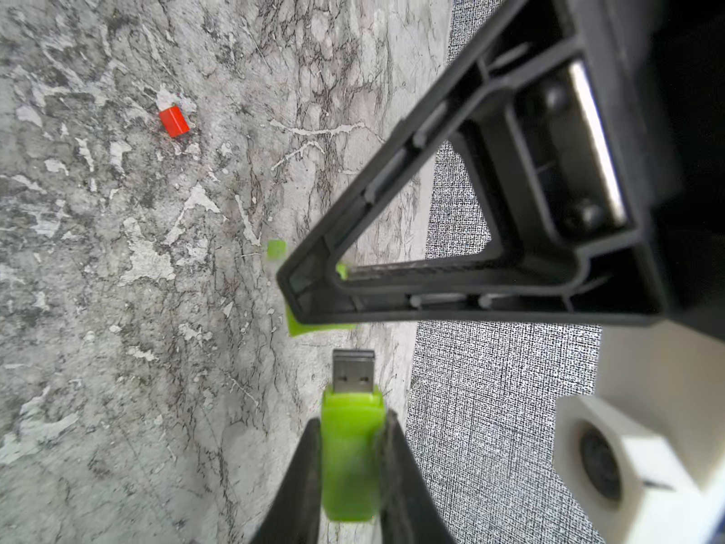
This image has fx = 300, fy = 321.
Prompt: Can you measure the spot at (1, 66) to the green stick seen at (350, 470)? Give it in meters. Round it.
Response: approx. 0.25 m

Prompt: I want to know how far the green stick seen at (350, 470) is from the camera. Give it in meters. Round it.
Response: approx. 0.08 m

Prompt: What is the Euclidean distance between the spot at (478, 415) and the spot at (218, 51)? Give it in meters. Round it.
Response: approx. 0.64 m

